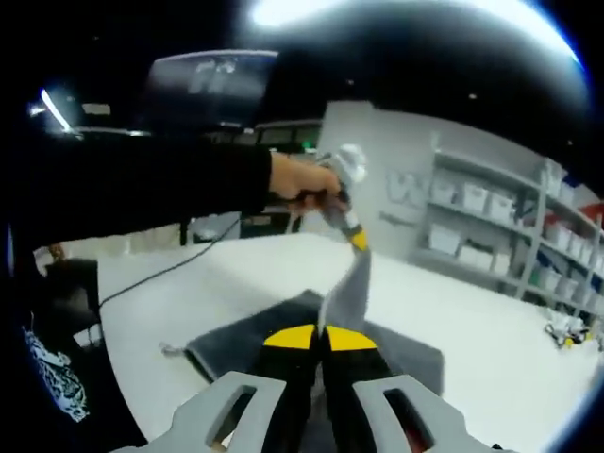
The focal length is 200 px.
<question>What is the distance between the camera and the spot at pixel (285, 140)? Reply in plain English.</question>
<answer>The camera is 397.3cm from the spot at pixel (285, 140).</answer>
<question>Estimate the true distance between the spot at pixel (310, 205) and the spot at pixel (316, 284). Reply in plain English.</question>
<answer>30.9cm or so.</answer>
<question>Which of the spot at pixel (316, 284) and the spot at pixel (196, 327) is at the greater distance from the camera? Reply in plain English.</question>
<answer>The more distant is the spot at pixel (316, 284).</answer>
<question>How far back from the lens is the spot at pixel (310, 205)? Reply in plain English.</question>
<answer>36.2cm, roughly.</answer>
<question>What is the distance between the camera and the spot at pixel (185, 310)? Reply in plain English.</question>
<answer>I'd say 32.0cm.</answer>
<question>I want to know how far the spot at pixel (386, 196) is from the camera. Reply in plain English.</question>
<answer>It's 260.9cm away.</answer>
